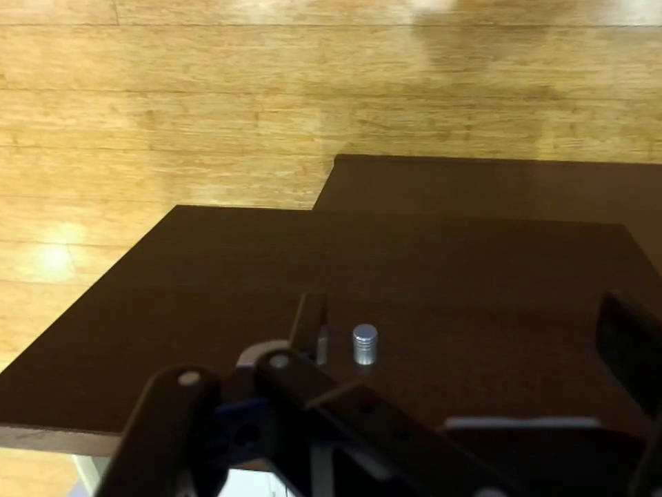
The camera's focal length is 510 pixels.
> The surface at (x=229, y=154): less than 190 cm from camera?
yes
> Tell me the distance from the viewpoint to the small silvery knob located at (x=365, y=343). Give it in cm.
approximately 23.9 cm
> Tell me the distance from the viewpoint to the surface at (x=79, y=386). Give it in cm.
approximately 24.6 cm
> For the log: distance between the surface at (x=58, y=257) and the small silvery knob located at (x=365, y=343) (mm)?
approximately 1436 mm
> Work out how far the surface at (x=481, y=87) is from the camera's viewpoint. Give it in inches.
approximately 40.2 in
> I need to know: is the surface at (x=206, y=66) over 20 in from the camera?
yes
